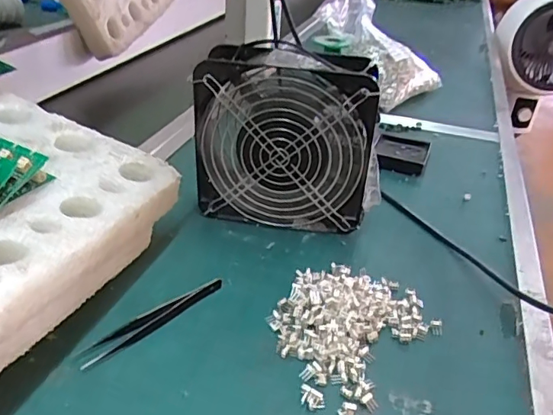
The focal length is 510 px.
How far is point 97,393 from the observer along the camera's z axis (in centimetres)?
30.8

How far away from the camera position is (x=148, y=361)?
32.8cm

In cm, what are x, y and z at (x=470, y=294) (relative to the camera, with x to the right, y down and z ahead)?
(15.5, 6.9, 40.8)

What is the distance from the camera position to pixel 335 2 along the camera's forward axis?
2.545 ft

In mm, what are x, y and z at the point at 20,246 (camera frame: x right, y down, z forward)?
(-149, 22, 294)

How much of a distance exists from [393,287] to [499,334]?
3.25 inches

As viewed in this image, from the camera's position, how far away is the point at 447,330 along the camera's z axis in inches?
14.69

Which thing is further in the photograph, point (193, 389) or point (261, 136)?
point (261, 136)

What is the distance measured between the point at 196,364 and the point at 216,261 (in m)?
0.114

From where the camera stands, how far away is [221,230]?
0.466 meters

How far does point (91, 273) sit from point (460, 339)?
10.38 inches

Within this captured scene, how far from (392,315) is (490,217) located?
0.198 m

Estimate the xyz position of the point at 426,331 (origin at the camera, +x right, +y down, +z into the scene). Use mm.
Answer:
(109, 90, 369)

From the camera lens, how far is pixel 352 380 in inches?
12.90

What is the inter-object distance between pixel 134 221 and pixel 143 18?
21.48 inches

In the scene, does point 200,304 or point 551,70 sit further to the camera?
point 551,70

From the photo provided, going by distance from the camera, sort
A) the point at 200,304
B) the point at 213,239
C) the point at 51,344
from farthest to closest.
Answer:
the point at 213,239 > the point at 200,304 > the point at 51,344

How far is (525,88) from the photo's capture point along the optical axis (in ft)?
4.617

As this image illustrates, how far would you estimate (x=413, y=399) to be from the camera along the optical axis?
0.321m

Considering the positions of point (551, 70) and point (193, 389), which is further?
point (551, 70)

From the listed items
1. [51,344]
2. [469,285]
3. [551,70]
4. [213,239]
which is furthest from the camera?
[551,70]

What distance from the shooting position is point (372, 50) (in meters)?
0.746

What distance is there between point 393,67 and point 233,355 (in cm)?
53.6
